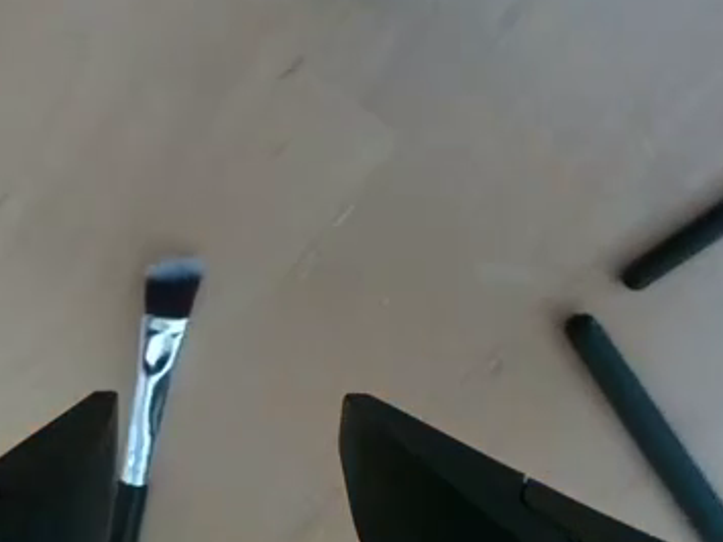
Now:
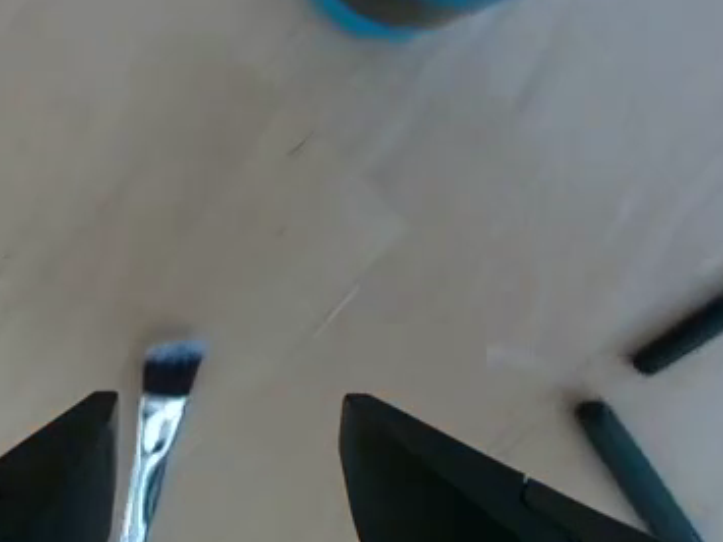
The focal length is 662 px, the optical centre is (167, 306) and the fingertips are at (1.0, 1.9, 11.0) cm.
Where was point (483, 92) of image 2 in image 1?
[476, 8]
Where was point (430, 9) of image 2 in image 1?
out of view
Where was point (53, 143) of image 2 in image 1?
[53, 74]
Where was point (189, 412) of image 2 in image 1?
[190, 331]
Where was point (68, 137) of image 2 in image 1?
[67, 67]
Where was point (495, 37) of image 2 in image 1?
out of view
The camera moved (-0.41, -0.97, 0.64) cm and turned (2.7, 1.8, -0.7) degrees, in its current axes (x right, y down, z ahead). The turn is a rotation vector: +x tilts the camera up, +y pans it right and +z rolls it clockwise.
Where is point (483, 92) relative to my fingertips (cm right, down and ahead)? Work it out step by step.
In image 1: (476, 8)
Lens distortion: small
With the camera's turn undone = (476, 8) rotated by (-2.7, -1.8, 0.7) degrees = (449, 52)
Parallax in y = 52 − 92 = -40 px
Pixels from centre = 52 − 306 = -254 px
Depth = (focal length × move down − pixels from centre × move ahead) / parallax = (662 × (-0.97) − (-254) × 0.64) / (-40) = (-642.14 − (-162.56)) / (-40) = -479.58 / (-40) = 12.0 cm
Right of the camera = (x − centre x) × depth / focal length = (483 − 167) × 12.0 / 662 = 5.7 cm
Down from the camera = (y − centre y) × depth / focal length = (92 − 306) × 12.0 / 662 = -3.9 cm
From the fingertips = (right, down, depth) − fingertips = (5.7, -3.9, 12.0) − (1.0, 1.9, 11.0) = (4.7, -5.8, 1.0) cm
If I closed now, would that point be between the fingertips? no
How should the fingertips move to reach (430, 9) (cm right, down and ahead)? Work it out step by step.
In image 1: out of view, so can't triangulate
Depth ≈ 9.7 cm
Right of the camera = (x − centre x) × depth / focal length = (430 − 167) × 9.7 / 662 = 3.9 cm
Down from the camera = (y − centre y) × depth / focal length = (9 − 306) × 9.7 / 662 = -4.4 cm
From the fingertips = (right, down, depth) − fingertips = (3.9, -4.4, 9.7) − (1.0, 1.9, 11.0) = (2.9, -6.3, -1.3) cm
If I closed now, would that point be between the fingertips? no
